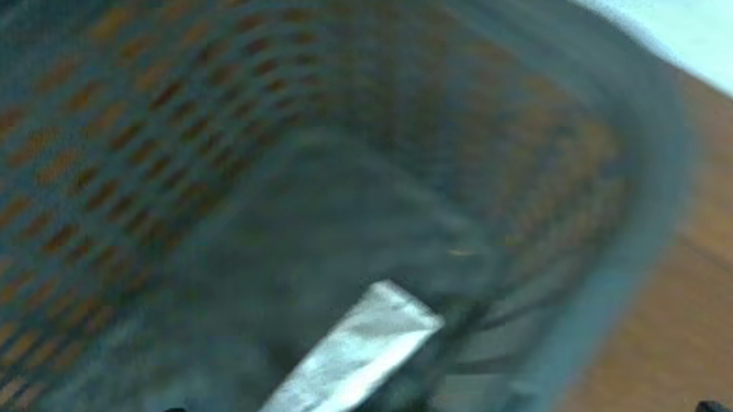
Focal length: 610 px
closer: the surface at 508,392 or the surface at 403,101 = the surface at 508,392
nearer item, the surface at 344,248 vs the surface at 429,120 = the surface at 429,120
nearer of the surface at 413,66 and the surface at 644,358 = the surface at 413,66
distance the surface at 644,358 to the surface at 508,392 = 13in
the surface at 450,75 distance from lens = 13in
